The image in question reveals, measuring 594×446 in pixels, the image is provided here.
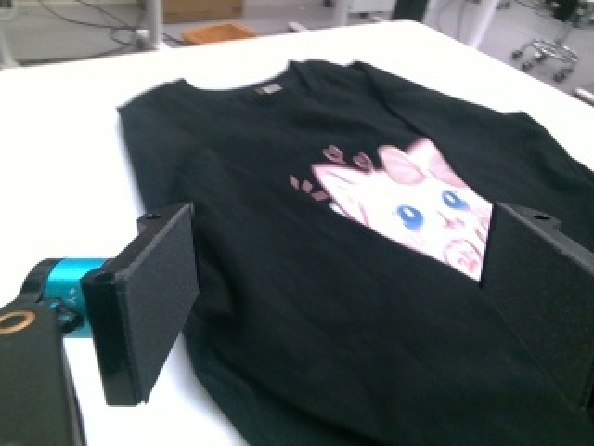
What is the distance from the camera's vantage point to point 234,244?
0.737 feet

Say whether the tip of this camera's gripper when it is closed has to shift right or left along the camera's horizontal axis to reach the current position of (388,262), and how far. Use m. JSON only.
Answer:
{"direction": "right", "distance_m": 0.042}

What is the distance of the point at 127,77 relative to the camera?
343mm

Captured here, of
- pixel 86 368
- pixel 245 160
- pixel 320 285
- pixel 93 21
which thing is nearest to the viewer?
pixel 86 368

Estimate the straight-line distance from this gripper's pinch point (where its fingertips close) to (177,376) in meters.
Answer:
0.10

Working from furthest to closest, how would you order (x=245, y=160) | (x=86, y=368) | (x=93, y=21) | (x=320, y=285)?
(x=93, y=21)
(x=245, y=160)
(x=320, y=285)
(x=86, y=368)

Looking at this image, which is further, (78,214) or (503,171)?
(503,171)

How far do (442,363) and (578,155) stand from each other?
325mm

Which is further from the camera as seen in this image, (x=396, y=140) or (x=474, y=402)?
(x=396, y=140)

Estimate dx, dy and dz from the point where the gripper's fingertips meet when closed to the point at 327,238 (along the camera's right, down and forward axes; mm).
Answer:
(7, 2, 127)

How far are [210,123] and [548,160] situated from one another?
0.925ft

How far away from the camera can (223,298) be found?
0.20 meters

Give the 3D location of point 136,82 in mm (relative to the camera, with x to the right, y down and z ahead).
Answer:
(-134, -117, 339)

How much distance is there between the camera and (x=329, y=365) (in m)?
0.18

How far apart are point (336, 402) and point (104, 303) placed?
5.16 inches

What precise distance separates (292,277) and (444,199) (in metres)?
0.14

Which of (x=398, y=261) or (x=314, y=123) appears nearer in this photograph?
(x=398, y=261)

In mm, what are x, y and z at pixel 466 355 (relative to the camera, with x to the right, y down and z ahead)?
(85, 67, 200)

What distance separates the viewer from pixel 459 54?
1.828ft

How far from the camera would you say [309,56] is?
1.472 ft

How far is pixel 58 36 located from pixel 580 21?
3412mm

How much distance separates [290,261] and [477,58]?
0.50 metres

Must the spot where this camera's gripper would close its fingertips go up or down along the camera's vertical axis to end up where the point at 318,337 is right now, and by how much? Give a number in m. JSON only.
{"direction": "down", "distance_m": 0.047}

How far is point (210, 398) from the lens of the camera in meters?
0.17

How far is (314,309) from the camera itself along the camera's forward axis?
0.20 metres

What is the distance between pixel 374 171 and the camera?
0.30 m

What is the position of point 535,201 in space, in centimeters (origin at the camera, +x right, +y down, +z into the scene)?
(18.5, -1.7, 30.8)
